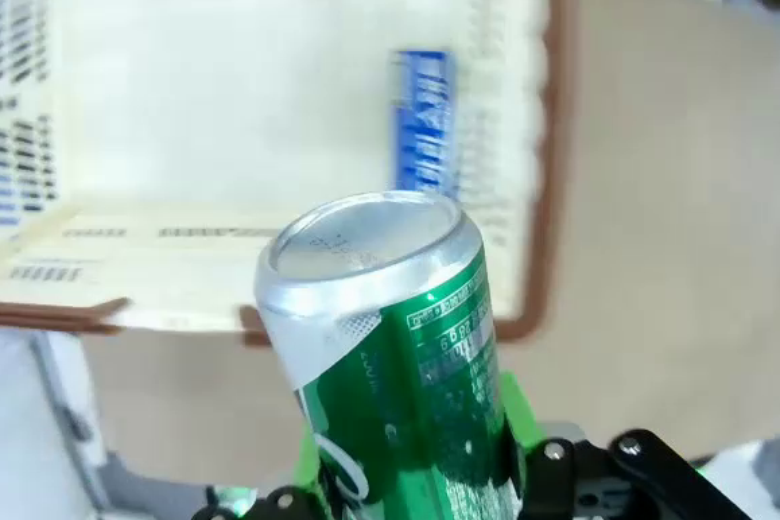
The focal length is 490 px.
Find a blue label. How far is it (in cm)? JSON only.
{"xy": [422, 124], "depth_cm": 35.5}
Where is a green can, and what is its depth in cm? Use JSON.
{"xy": [385, 340], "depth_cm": 9.4}
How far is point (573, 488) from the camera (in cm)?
9.3
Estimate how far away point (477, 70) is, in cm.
31.4
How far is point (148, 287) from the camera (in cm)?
26.2
